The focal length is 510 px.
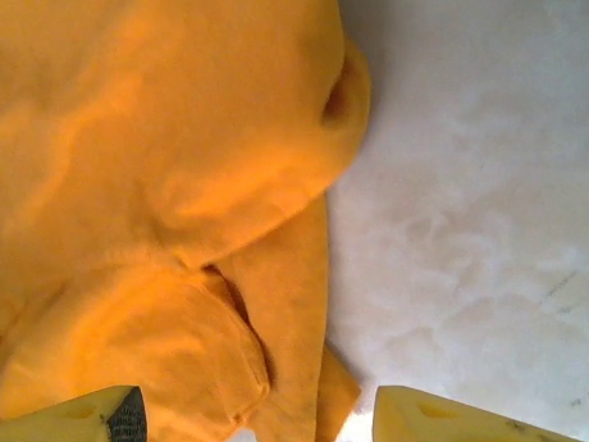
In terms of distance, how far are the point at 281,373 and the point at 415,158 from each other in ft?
0.310

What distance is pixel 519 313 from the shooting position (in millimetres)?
174

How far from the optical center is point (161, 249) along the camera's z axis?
198mm

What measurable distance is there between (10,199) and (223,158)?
0.137m

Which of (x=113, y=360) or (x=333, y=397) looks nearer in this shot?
(x=333, y=397)

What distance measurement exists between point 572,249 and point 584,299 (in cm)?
1.6

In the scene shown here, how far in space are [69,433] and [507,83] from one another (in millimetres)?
160

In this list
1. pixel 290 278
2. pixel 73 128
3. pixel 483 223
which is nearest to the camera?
pixel 483 223

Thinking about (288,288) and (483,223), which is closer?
(483,223)

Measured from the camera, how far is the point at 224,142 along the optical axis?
18.1 cm

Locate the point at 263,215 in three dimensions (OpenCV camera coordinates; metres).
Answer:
(-0.012, -0.002, 0.188)

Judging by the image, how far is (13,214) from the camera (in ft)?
0.804

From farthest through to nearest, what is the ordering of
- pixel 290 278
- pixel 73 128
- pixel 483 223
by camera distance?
pixel 73 128 > pixel 290 278 > pixel 483 223

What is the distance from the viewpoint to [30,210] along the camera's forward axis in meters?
0.238

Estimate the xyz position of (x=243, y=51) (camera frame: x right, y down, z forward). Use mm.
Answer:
(-18, -60, 177)

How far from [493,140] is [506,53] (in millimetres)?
28

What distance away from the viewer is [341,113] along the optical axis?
0.170 m

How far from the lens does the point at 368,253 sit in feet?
0.641

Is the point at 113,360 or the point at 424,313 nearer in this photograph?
the point at 424,313

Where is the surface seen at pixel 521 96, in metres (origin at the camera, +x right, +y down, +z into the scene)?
(0.073, -0.040, 0.167)

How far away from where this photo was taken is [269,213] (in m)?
0.187

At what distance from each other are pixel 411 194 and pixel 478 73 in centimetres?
4.6

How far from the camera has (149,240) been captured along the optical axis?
196mm
